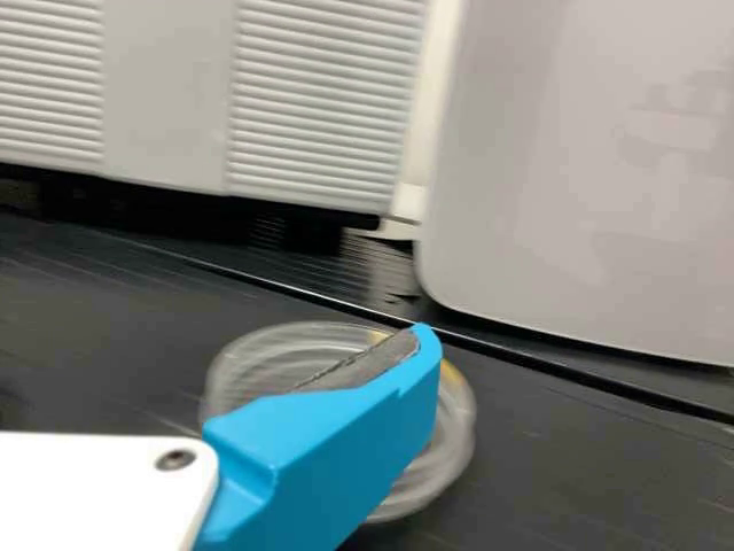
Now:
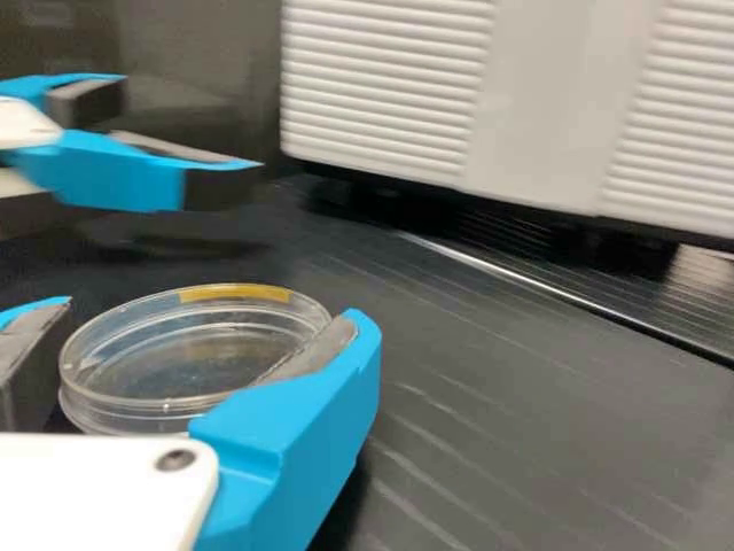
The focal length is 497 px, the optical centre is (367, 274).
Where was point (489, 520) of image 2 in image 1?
out of view
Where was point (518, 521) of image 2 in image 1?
out of view
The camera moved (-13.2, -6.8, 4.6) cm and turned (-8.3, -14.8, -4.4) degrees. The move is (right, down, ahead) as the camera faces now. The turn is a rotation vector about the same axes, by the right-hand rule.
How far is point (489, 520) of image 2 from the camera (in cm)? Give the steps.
In image 1: out of view, so can't triangulate
Depth ≈ 14.3 cm
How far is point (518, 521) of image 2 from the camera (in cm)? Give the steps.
In image 1: out of view, so can't triangulate
Depth ≈ 14.4 cm
